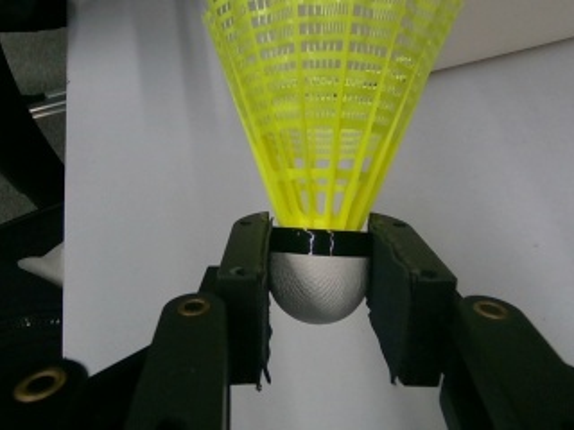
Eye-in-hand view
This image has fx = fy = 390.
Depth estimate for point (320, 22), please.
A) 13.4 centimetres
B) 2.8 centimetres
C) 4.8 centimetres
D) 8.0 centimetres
D)
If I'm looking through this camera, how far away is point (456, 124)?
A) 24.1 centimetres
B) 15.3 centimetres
A)
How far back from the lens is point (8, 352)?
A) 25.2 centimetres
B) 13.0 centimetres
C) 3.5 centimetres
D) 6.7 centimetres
A)
